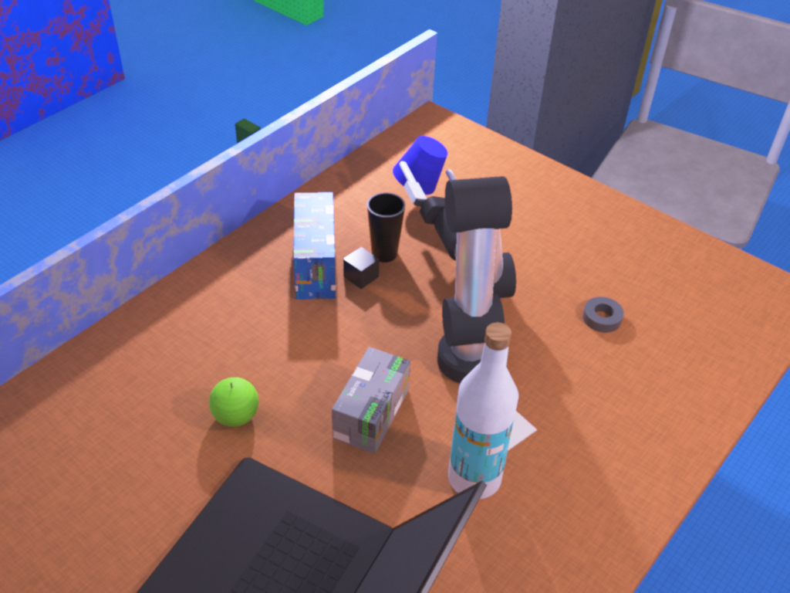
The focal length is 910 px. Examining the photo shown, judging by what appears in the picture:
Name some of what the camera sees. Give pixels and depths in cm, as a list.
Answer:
- cube [361,268]: 152.5 cm
- cup [385,225]: 152.8 cm

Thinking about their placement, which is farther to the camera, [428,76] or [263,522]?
[428,76]

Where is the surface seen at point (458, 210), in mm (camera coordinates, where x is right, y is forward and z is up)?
(86, 1235, 117)

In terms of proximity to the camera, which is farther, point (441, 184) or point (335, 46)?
point (335, 46)

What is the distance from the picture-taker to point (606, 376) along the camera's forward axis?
1431 millimetres

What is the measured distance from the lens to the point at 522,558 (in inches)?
47.40

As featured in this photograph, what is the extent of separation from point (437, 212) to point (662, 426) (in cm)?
50.1

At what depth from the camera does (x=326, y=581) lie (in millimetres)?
1159

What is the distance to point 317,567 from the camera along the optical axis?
117.1 centimetres

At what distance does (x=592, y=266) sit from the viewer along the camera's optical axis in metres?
1.610

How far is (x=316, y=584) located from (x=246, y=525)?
128mm

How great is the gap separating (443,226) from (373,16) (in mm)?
2738

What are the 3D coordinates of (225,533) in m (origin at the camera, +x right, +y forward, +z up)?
(-0.223, 1.203, -0.312)

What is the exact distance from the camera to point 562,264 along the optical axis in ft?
5.287

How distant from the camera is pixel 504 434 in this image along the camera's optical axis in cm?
117.4

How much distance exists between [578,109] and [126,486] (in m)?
1.757

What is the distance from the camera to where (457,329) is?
133.5 centimetres

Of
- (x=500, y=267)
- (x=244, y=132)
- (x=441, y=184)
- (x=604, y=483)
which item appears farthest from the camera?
(x=244, y=132)
